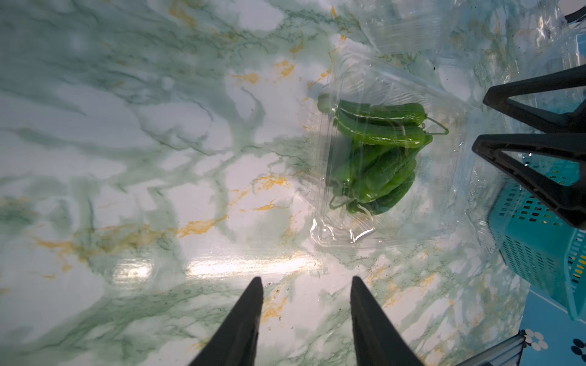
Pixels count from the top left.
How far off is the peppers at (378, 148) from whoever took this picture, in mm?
approximately 191 millimetres
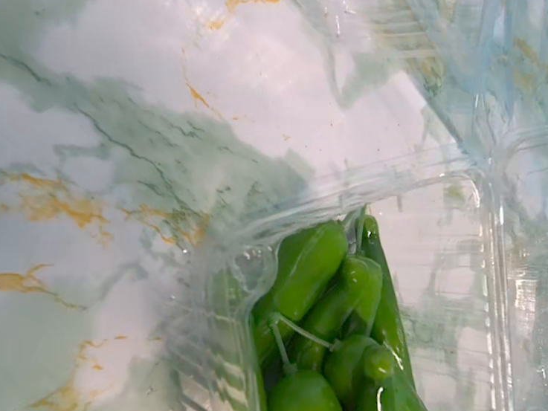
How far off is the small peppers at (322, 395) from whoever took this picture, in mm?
approximately 153 millimetres
